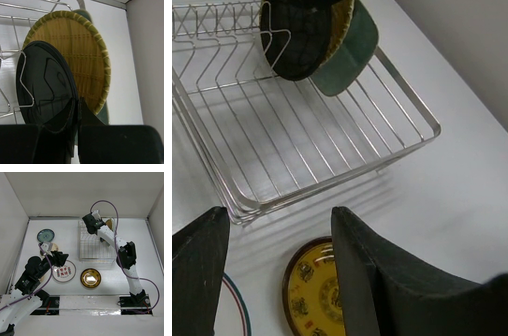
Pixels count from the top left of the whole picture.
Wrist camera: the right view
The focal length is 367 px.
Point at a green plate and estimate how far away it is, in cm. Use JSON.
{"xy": [354, 47], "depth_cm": 50.1}
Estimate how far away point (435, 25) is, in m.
0.848
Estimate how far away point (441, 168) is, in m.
0.616
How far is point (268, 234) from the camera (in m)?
0.447
